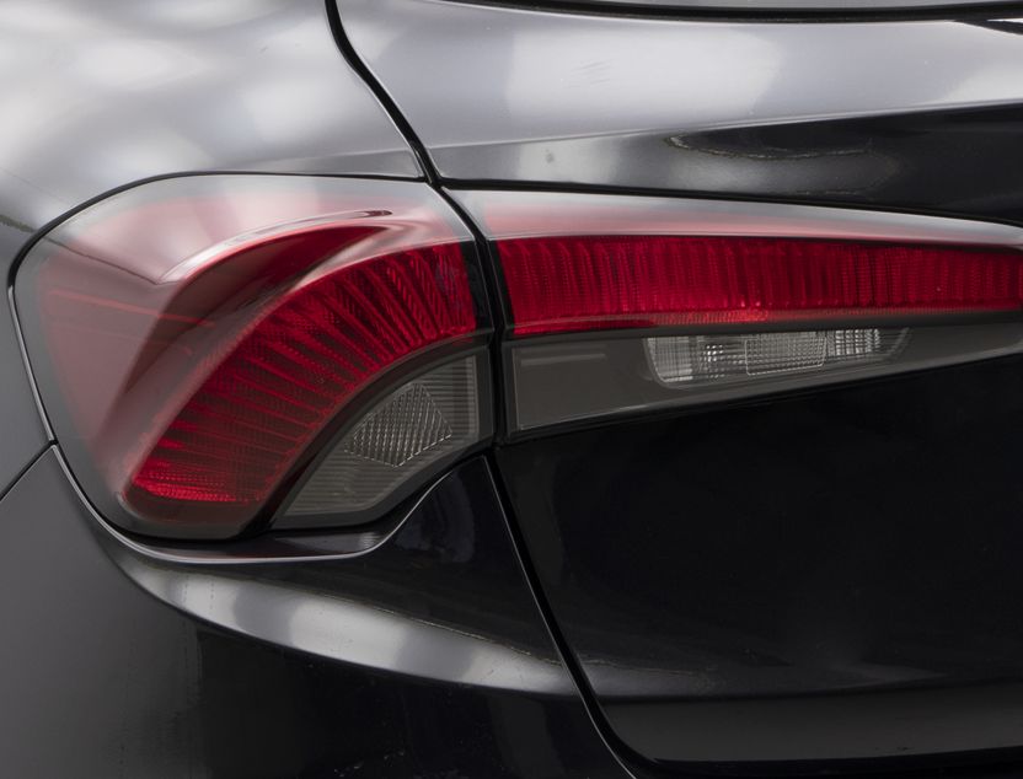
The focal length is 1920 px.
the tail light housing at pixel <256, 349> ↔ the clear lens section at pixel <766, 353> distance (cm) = 29.2
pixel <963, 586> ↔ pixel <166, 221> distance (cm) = 52.4
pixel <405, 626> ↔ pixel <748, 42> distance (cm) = 41.0
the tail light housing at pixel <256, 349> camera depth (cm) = 108.9
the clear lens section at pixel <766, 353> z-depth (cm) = 110.8
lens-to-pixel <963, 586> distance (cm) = 117.0
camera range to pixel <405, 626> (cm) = 111.8
